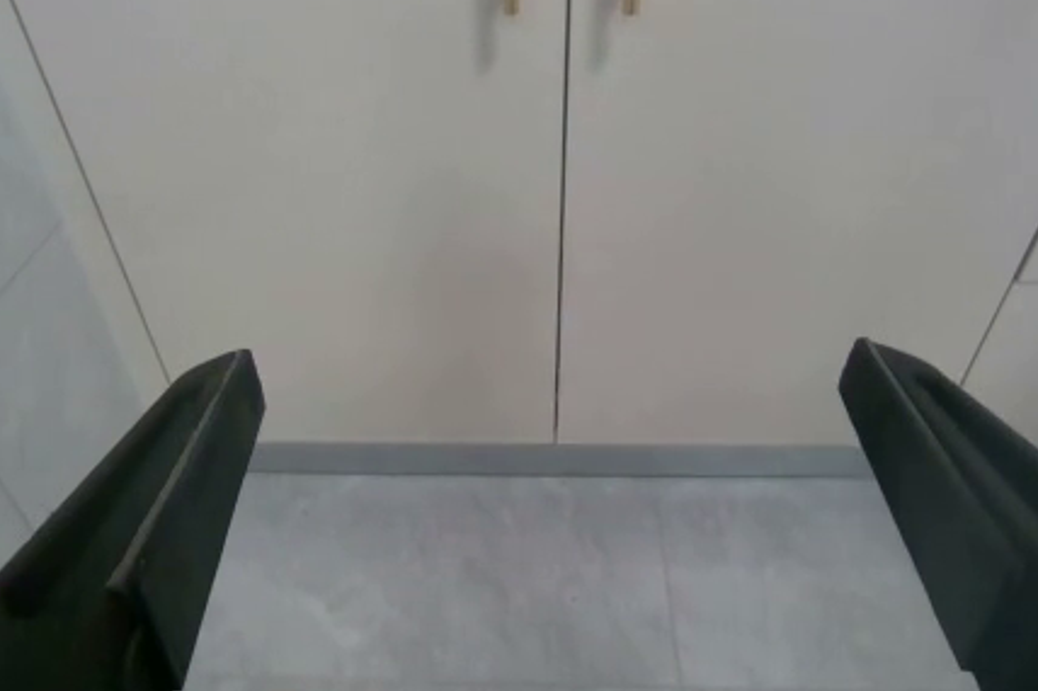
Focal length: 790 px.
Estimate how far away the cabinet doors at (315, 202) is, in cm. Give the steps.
Real size: about 39.0 cm
Opposite edges: (100, 202), (559, 202)
Size in the image = 559 - 100 = 459 px
Distance from the camera = focal length * real size / size in the image = 790 * 39.0 / 459 = 67.1 cm
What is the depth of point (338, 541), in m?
0.946
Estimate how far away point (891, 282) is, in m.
0.714
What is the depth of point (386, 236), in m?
0.693
